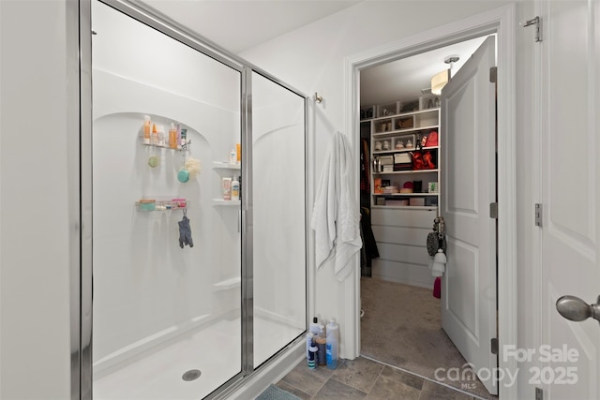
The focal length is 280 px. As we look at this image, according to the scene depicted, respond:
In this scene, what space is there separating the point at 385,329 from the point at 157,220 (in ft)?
6.81

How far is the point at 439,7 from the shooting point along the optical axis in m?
1.66

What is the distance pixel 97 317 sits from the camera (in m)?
1.74

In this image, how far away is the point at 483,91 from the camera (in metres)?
1.64

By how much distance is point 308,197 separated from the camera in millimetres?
2182

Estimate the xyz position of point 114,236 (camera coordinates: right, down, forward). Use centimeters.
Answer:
(-122, 24, 186)

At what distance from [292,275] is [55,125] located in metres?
1.77

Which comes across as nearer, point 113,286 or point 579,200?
point 579,200

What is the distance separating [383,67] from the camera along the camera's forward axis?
9.89 feet

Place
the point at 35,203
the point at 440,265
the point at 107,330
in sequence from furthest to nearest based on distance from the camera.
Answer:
the point at 440,265 > the point at 107,330 > the point at 35,203

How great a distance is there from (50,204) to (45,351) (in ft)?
1.32

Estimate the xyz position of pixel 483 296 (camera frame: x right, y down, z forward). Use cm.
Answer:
(109, 58, 168)

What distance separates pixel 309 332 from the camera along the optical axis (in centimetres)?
201

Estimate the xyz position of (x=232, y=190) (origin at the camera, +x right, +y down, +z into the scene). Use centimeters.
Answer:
(-51, -7, 215)

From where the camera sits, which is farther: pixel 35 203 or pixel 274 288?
pixel 274 288

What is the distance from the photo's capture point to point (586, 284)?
2.26ft

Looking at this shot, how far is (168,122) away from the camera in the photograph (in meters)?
2.14

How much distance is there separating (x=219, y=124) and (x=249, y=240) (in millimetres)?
1072

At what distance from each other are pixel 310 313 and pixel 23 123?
196 cm

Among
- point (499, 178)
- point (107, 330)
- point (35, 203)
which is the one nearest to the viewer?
point (35, 203)

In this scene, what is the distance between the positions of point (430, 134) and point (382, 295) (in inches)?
85.4

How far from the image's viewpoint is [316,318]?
6.69 feet
